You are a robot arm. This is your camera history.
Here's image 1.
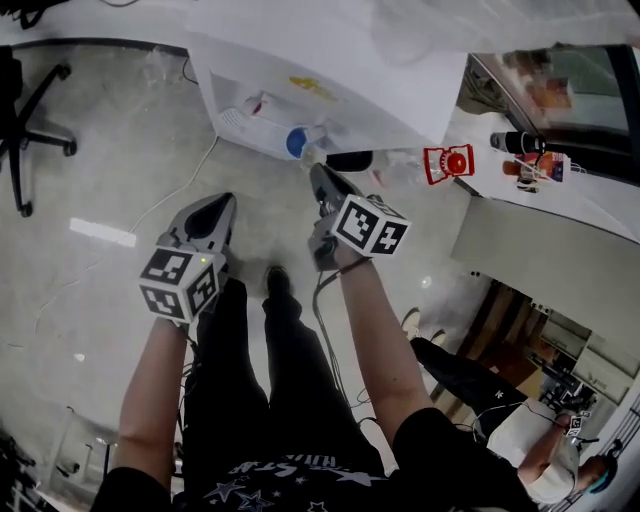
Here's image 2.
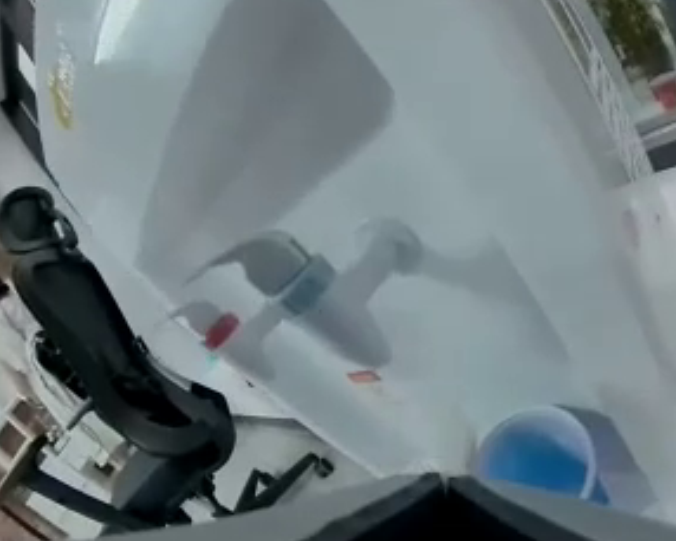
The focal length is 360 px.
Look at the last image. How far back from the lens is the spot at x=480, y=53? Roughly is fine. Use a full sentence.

The spot at x=480, y=53 is at a depth of 6cm.

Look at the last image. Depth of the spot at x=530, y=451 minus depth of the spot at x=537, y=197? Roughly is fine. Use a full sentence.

The extra depth of the spot at x=530, y=451 over the spot at x=537, y=197 is 10cm.

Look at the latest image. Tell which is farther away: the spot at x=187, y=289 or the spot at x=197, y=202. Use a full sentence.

Comparing the spot at x=187, y=289 with the spot at x=197, y=202, the object at greater depth is the spot at x=187, y=289.

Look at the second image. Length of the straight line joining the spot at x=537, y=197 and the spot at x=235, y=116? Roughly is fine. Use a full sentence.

The actual distance between the spot at x=537, y=197 and the spot at x=235, y=116 is close to 11cm.

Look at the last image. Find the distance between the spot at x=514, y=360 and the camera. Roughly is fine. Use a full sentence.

Measured from the camera, the spot at x=514, y=360 is 15cm away.

